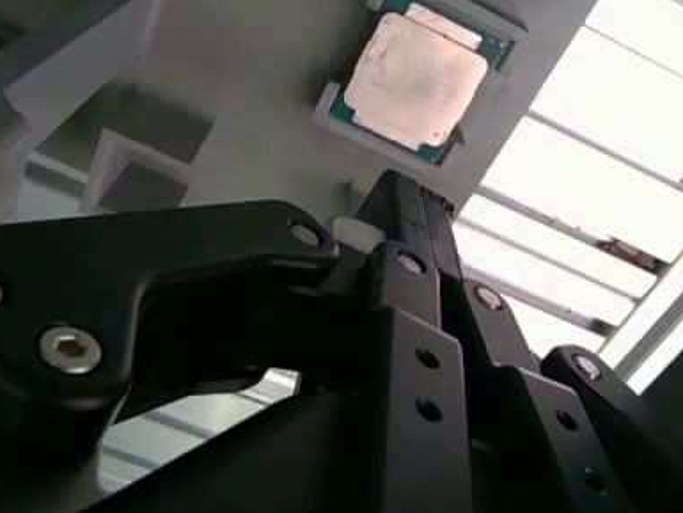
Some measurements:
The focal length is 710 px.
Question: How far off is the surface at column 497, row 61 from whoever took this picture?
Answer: 0.25 meters

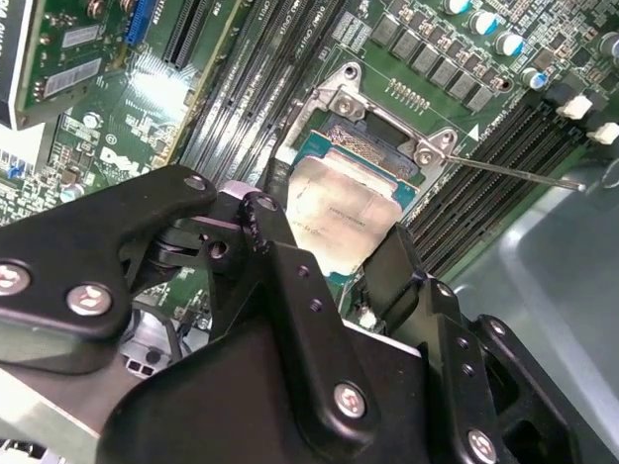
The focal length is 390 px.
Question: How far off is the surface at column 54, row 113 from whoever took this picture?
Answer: 0.14 meters

